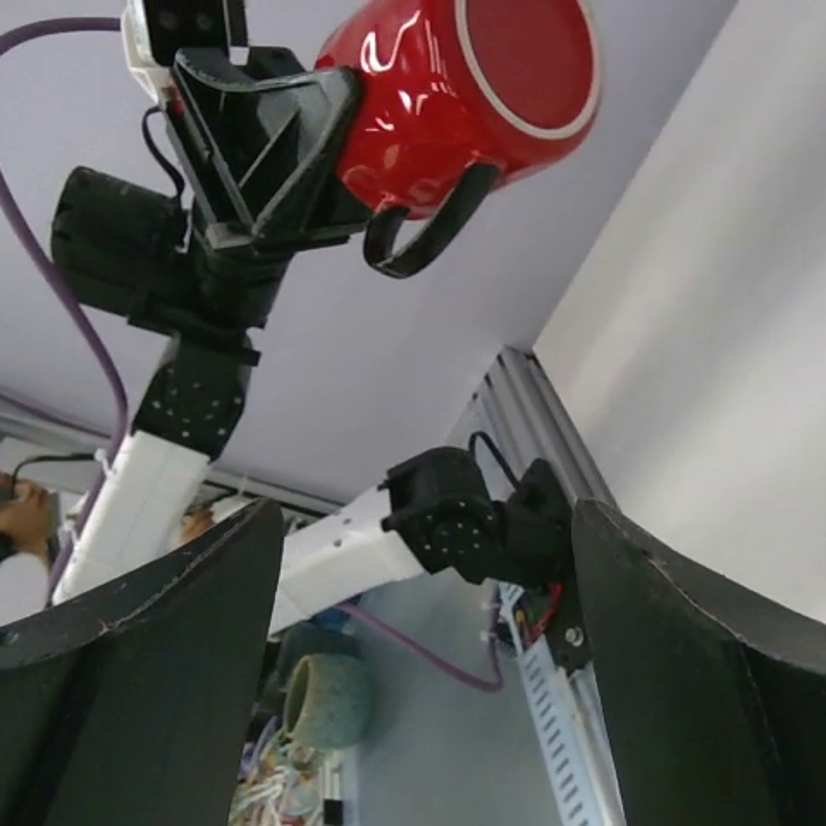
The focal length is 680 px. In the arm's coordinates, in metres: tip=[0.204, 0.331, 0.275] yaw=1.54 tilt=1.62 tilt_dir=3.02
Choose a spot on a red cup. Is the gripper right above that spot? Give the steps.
Red cup: pixel (470, 86)
Where the gripper would land: right of the picture
Error right in the picture ≈ 0.046 m (as if seen from straight overhead; perspective puts the point's pixel left of the landing spot)
Error up in the picture ≈ 0.135 m
Picture right, in the arm's axes = (cos(yaw), sin(yaw)) = (cos(1.54), sin(1.54)) = (0.031, 1.000)
Picture up, in the arm's axes = (-sin(yaw), cos(yaw)) = (-1.000, 0.031)
Move = error right × picture right + error up × picture up = 0.046 × (0.031, 1.000) + 0.135 × (-1.000, 0.031) = (-0.134, 0.050) m
Target = tip + move = (0.204, 0.331) + (-0.134, 0.050) = (0.070, 0.381) m
Distance to move = √((-0.134)² + 0.050²) = 0.143 m
Lined up (within 0.02 m)? 0.143 ≥ 0.02, so no
